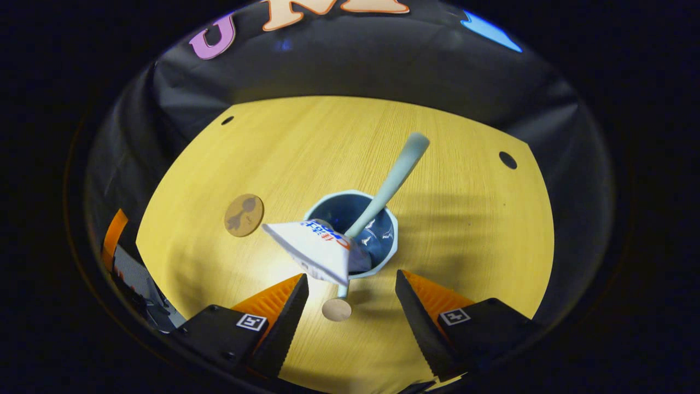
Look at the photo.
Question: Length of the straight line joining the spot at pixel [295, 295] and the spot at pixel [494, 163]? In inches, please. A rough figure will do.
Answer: Close to 16 in.

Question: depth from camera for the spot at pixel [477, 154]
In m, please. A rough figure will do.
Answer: It's roughly 0.27 m from the lens.

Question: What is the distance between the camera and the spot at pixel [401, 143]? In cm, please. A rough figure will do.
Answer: Around 30 cm.

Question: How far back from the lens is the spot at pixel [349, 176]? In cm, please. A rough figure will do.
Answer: The depth is 28 cm.

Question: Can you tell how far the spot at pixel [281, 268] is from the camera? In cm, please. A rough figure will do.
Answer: The camera is 21 cm from the spot at pixel [281, 268].

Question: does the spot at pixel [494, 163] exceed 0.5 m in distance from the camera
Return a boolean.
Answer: false

